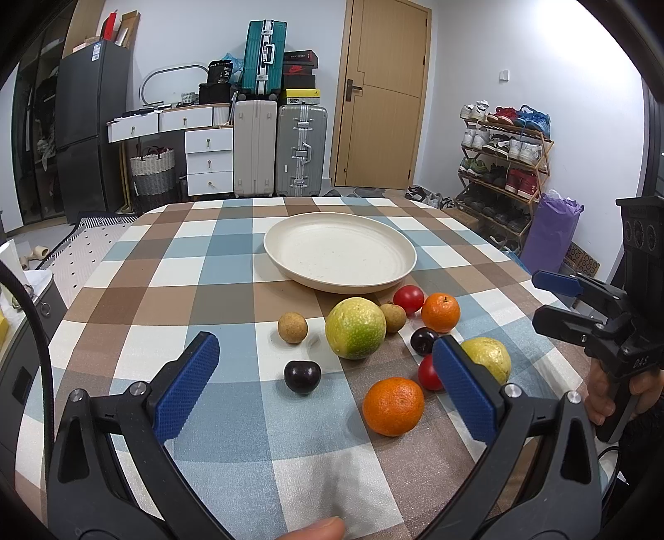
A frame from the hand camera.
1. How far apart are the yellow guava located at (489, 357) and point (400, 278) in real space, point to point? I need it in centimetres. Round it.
16 centimeters
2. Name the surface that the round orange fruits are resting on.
A table with a checked covering
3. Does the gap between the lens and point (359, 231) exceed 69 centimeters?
no
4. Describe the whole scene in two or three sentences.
A table with a brown, blue and white checked covering holds an empty cream plate and a scatter of round, fruit-like items in orange, red, dark, brown and yellow-green. Black gripper jaws with blue pads reach in from the near edge, and a hand holds another gripper at the right. Behind the table are suitcases, a wooden door, a dark fridge and a rack of shoes.
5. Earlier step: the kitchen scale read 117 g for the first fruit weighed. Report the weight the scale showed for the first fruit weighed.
117 g
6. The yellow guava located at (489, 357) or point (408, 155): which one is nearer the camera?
the yellow guava located at (489, 357)
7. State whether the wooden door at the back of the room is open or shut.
The wooden door is shut.
